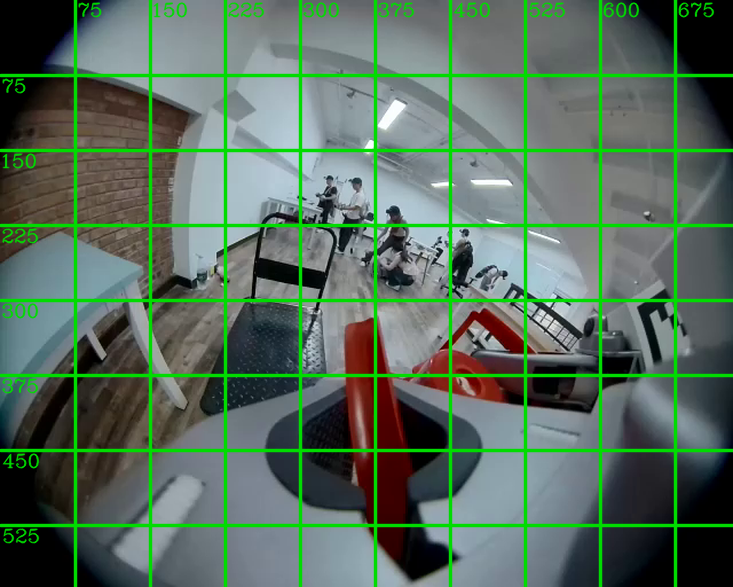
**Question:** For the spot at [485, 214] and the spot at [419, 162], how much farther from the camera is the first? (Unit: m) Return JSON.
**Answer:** {"value_m": 0.81}

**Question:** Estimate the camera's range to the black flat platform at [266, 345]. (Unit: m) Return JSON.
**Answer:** {"value_m": 0.88}

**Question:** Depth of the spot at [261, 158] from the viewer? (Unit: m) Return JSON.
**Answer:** {"value_m": 1.84}

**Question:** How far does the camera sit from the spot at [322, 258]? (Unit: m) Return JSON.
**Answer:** {"value_m": 2.89}

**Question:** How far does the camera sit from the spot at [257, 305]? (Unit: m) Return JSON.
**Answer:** {"value_m": 1.11}

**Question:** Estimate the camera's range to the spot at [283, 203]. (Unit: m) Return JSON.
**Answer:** {"value_m": 2.58}

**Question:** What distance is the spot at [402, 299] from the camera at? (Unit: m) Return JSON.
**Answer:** {"value_m": 2.60}

